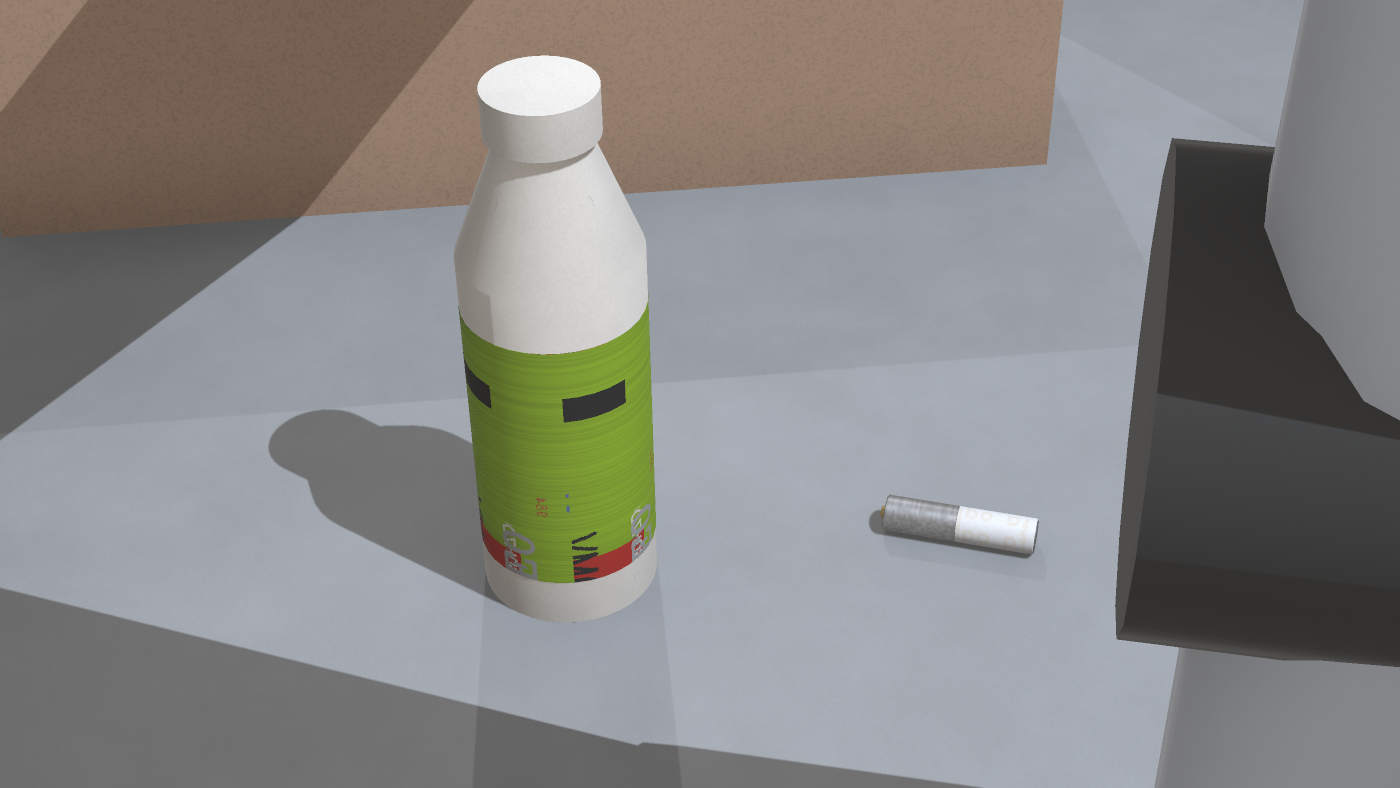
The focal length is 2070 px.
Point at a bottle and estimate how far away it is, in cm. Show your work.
Pixel: (556, 351)
Edge pixels: (462, 343), (649, 335)
Span in the image = sqrt((649 - 462)**2 + (343 - 335)**2) = 187 px
Physical span ~ 4.8 cm
Depth = focal length * physical span / span in the image = 2070 * 4.8 / 187 = 53.1 cm
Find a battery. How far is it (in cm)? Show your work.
Pixel: (960, 524)
Edge pixels: (881, 511), (1036, 536)
Span in the image = sqrt((1036 - 881)**2 + (536 - 511)**2) = 157 px
Physical span ~ 4.5 cm
Depth = focal length * physical span / span in the image = 2070 * 4.5 / 157 = 59.3 cm
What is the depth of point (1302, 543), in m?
0.31
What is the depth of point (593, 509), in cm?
55.6
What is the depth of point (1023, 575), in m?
0.59
